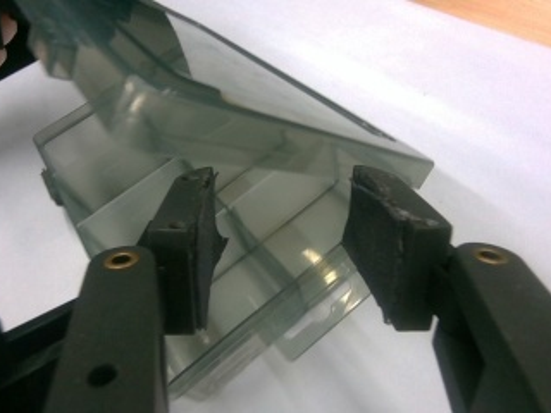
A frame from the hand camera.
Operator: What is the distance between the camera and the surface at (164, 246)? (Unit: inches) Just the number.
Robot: 3.0
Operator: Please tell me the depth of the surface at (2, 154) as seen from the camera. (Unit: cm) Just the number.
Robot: 30.4
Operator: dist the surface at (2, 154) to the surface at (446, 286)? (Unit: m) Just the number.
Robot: 0.355
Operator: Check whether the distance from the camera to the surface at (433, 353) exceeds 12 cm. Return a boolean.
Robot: true
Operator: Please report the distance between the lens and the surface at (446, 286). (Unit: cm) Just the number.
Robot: 7.5
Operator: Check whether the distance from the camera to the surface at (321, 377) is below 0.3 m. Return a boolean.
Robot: true
